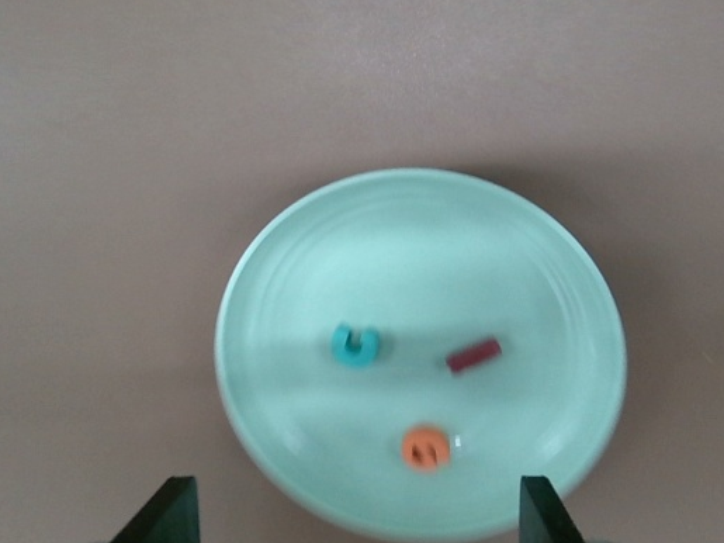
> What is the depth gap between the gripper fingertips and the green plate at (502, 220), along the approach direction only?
The approach depth from the fingertips to the green plate at (502, 220) is about 9.2 centimeters.
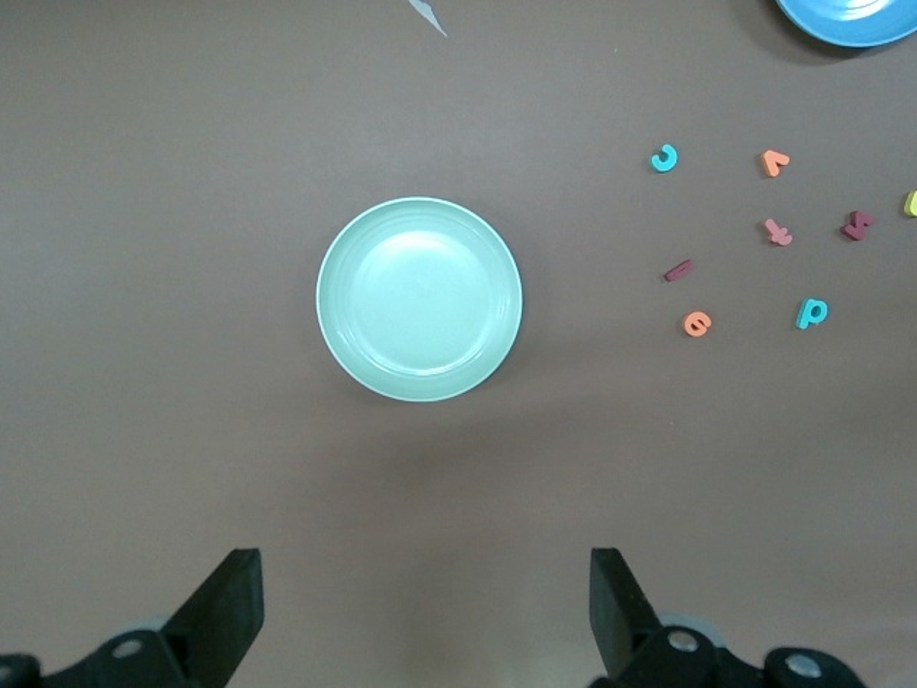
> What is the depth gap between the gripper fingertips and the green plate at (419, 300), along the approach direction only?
The approach depth from the fingertips to the green plate at (419, 300) is about 39.6 centimeters.
